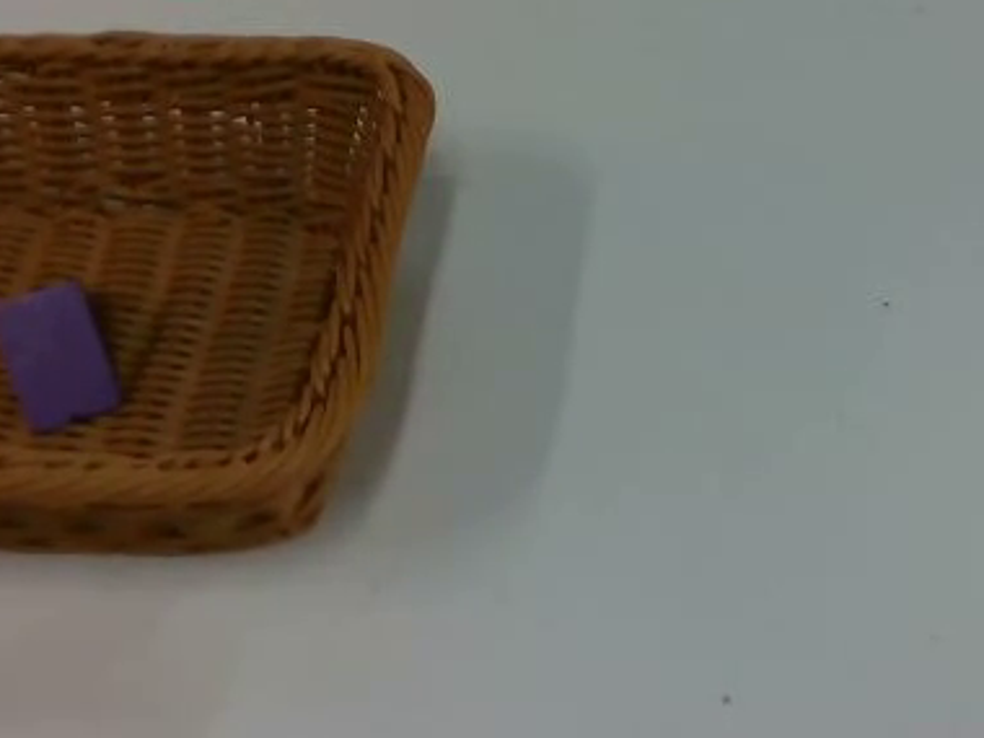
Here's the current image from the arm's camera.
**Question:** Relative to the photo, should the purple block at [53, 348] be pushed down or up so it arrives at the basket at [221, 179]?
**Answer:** up

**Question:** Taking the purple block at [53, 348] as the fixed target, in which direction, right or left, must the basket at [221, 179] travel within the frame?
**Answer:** left

